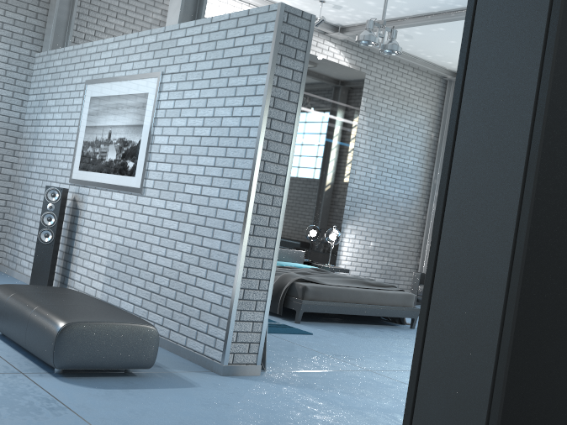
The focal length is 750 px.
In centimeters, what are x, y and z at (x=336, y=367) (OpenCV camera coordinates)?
(41, 121, 584)

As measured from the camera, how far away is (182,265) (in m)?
5.45

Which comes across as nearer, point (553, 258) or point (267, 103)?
point (553, 258)

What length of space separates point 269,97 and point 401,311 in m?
4.69

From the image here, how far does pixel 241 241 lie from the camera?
493cm

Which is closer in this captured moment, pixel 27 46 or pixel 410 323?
pixel 27 46

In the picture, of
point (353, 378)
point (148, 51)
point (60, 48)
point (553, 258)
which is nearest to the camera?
point (553, 258)

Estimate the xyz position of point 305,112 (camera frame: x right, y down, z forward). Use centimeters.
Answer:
(32, -146, 1079)

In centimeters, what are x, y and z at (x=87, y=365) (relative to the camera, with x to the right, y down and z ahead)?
(-112, 88, 427)

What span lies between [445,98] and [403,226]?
2322 mm

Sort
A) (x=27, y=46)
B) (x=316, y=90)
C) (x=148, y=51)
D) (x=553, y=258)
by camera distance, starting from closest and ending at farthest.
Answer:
(x=553, y=258)
(x=148, y=51)
(x=27, y=46)
(x=316, y=90)

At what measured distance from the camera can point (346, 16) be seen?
1034 centimetres

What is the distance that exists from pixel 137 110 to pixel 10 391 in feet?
10.1

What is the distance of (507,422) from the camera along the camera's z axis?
1.49 ft

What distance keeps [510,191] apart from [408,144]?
39.9 feet

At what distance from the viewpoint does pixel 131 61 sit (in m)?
6.52

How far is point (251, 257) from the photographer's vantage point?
497cm

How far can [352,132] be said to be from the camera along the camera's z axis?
11394 millimetres

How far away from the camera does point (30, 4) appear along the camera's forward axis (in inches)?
328

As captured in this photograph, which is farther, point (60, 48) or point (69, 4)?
point (69, 4)

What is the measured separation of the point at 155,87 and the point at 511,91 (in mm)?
5827

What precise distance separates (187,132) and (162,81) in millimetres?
653

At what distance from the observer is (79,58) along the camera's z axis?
743 centimetres
